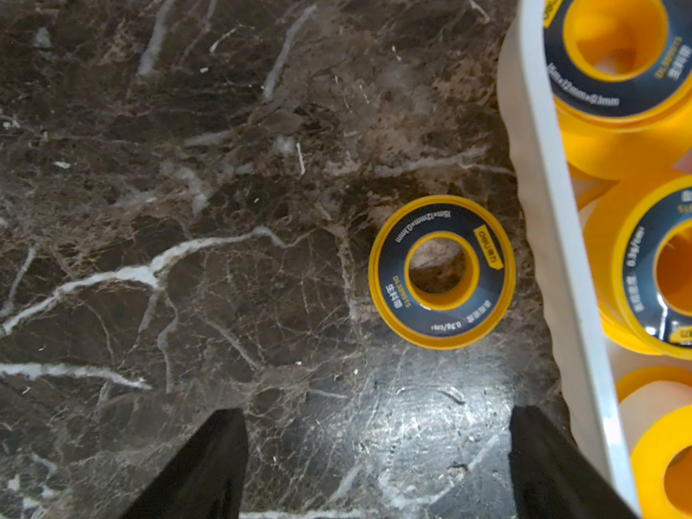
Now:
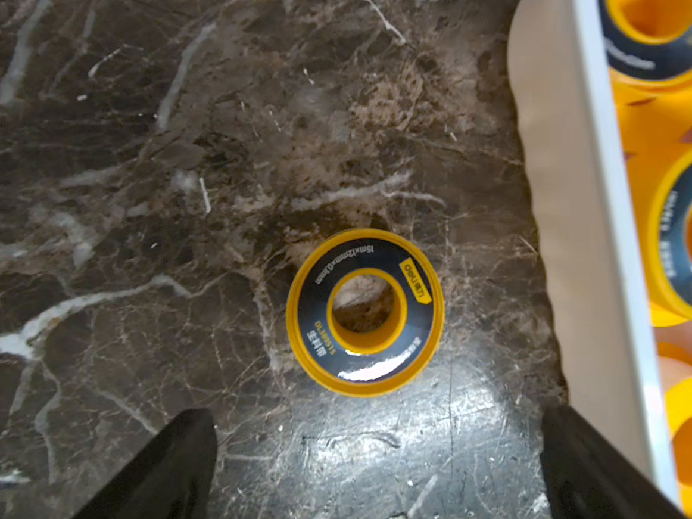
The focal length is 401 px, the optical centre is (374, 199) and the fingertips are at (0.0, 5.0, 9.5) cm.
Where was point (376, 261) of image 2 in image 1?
[452, 226]
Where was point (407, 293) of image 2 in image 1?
[480, 258]
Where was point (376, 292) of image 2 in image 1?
[448, 258]
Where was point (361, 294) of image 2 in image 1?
[434, 258]
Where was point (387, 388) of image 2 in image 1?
[456, 344]
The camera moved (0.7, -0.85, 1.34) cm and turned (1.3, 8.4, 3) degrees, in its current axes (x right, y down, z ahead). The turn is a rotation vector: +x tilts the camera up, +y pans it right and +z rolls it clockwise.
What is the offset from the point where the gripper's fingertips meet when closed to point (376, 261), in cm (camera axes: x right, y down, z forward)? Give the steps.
Same point in image 1: (452, 226)
Lens distortion: small
Corrected for the turn = (452, 226) rotated by (-1.3, -8.4, -3) degrees = (394, 232)
Shift in y = 232 − 261 = -29 px
Pixels from centre = 232 − 199 = 33 px
Depth = (focal length × move down − pixels from centre × move ahead) / shift = (401 × (-0.85) − 33 × 1.34) / (-29) = (-340.85 − 44.22) / (-29) = -385.07 / (-29) = 13.3 cm
Right of the camera ≈ 0.1 cm
Down from the camera ≈ 1.9 cm
From the fingertips = (right, down, depth) − fingertips = (0.1, 1.9, 13.3) − (0.0, 5.0, 9.5) = (0.1, -3.1, 3.8) cm
Would the fingertips close on that exact spot? no
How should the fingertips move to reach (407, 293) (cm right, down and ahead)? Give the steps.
Same point in image 1: (480, 258)
Lens distortion: small
Corrected for the turn = (480, 258) rotated by (-1.3, -8.4, -3) degrees = (422, 262)
Shift in y = 262 − 293 = -31 px
Pixels from centre = 262 − 199 = 63 px
Depth = (focal length × move down − pixels from centre × move ahead) / shift = (401 × (-0.85) − 63 × 1.34) / (-31) = (-340.85 − 84.42) / (-31) = -425.27 / (-31) = 13.7 cm
Right of the camera ≈ 1.1 cm
Down from the camera ≈ 3.0 cm
From the fingertips = (right, down, depth) − fingertips = (1.1, 3.0, 13.7) − (0.0, 5.0, 9.5) = (1.1, -2.0, 4.2) cm
Would the fingertips close on that exact spot? no
